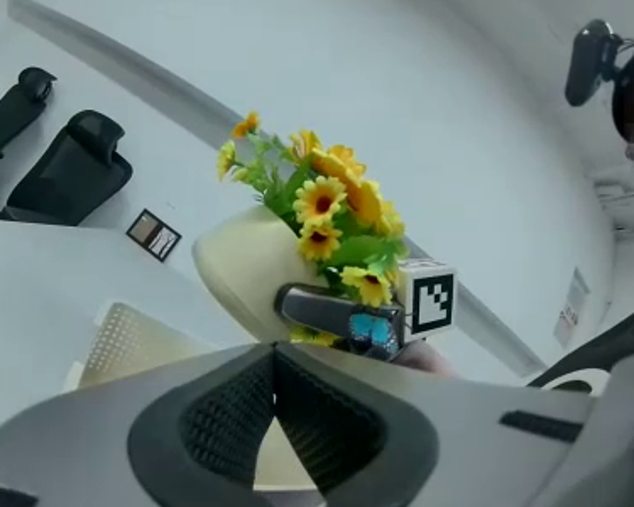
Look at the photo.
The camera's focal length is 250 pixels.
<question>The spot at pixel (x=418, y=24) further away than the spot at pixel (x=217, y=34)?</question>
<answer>Yes.</answer>
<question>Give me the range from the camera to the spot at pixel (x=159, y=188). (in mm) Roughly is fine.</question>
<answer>It's about 974 millimeters away.</answer>
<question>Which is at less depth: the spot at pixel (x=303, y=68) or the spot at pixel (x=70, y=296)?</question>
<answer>The spot at pixel (x=70, y=296), I think.</answer>
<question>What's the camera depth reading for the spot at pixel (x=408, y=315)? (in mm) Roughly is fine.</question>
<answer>It's about 224 millimeters away.</answer>
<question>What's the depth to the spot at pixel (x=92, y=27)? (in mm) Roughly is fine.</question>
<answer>689 millimeters, roughly.</answer>
